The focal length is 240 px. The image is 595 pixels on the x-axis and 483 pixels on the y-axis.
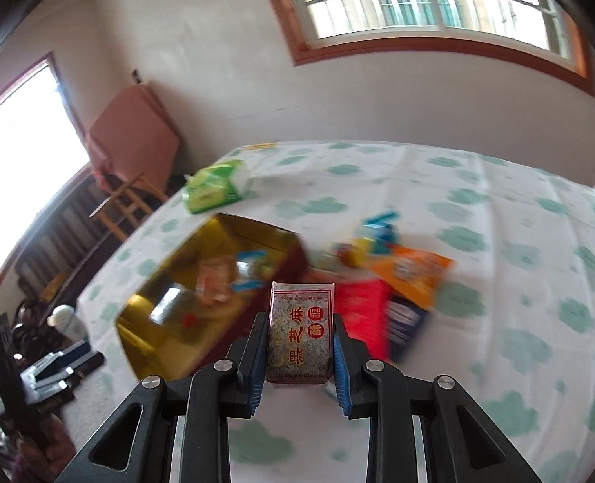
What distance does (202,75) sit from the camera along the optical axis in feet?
4.561

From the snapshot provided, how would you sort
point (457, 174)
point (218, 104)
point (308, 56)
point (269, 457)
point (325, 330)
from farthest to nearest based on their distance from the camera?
point (218, 104) → point (308, 56) → point (457, 174) → point (269, 457) → point (325, 330)

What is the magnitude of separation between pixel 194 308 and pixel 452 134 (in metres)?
1.185

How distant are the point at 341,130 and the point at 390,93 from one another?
0.358 m

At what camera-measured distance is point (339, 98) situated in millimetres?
1076

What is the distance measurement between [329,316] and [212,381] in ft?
0.200

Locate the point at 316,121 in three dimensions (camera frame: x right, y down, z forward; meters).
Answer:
(0.107, -0.683, 1.251)

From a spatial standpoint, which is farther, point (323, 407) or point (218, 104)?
point (218, 104)

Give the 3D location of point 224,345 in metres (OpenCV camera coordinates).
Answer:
(-0.067, 0.095, 0.200)

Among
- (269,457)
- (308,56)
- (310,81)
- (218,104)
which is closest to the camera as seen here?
(269,457)

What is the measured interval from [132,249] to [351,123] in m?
1.141

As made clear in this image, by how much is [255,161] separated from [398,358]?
587 mm

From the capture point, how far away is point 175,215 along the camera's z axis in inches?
21.15

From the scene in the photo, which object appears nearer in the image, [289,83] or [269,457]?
[269,457]

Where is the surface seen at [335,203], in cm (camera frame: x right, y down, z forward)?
(5.9, -6.0, 37.5)

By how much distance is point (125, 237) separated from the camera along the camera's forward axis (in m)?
0.997

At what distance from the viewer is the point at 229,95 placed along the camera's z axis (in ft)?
4.649

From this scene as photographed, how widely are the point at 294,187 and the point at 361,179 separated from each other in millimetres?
127

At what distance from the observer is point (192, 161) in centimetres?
223.9

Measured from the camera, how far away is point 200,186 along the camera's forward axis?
477 millimetres

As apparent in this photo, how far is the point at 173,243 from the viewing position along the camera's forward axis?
442 millimetres

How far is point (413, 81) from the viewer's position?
809 mm

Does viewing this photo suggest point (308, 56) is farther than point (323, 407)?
Yes
